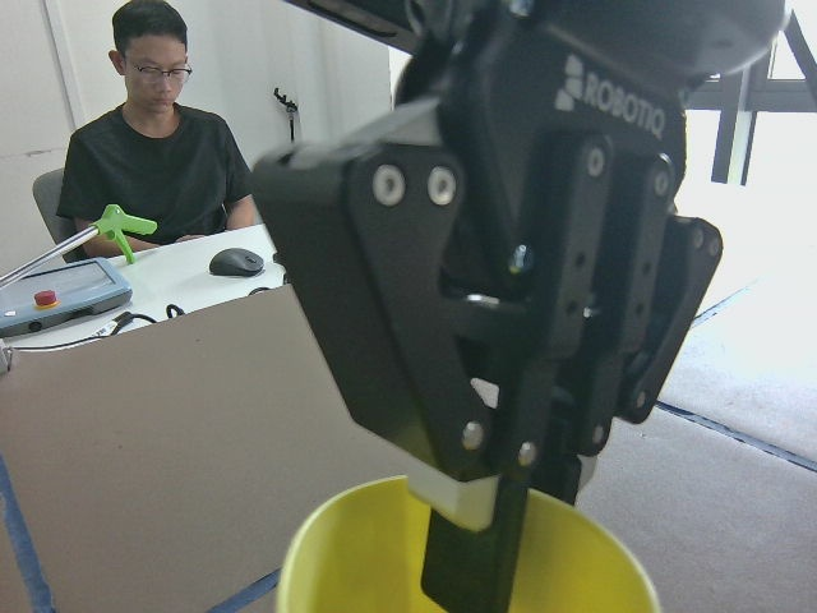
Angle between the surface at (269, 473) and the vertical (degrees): 90 degrees
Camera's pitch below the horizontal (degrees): 23 degrees
